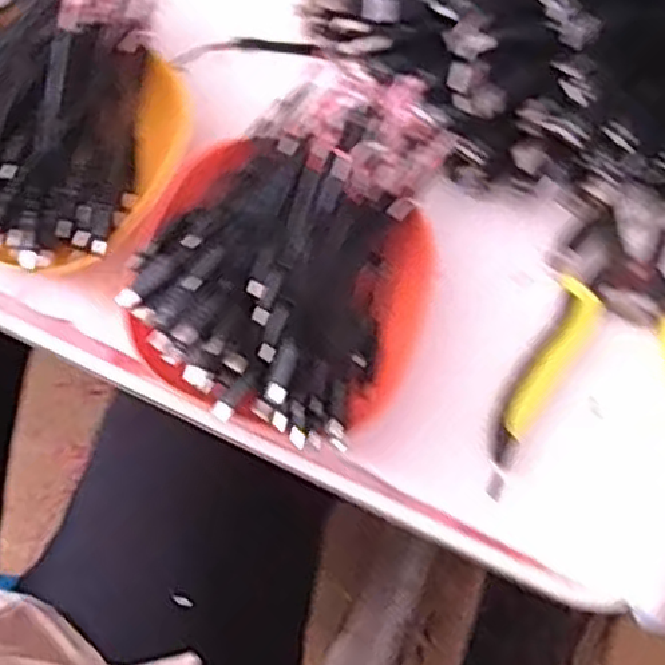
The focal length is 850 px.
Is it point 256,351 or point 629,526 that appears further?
point 629,526

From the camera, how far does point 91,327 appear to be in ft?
1.363

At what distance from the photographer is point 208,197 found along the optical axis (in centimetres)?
40.7

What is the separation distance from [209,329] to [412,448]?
0.126 m

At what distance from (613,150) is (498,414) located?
0.472 ft

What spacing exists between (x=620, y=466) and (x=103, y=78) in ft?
1.045

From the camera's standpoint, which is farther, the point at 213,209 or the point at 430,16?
the point at 430,16

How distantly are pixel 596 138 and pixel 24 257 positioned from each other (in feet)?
0.930

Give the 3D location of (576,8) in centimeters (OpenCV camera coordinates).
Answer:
(12.9, -17.2, 45.1)

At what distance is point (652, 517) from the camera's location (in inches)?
16.99

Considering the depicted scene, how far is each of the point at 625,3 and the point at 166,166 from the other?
0.265 meters

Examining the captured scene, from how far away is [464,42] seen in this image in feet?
1.425

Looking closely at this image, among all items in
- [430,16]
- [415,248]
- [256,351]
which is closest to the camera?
[256,351]

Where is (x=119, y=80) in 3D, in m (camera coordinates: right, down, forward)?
(-0.108, -0.128, 0.418)

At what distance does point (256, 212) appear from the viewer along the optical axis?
1.279 feet

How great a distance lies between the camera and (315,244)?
0.392 meters

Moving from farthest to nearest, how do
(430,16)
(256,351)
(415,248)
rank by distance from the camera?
1. (430,16)
2. (415,248)
3. (256,351)

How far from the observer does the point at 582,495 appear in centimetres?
43.2

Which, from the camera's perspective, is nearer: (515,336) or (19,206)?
(19,206)

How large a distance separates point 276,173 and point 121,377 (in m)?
0.126

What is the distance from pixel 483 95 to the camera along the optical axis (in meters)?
0.434

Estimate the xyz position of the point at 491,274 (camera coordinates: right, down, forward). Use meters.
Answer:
(0.083, -0.031, 0.459)

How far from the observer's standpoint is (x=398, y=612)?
2.257 ft
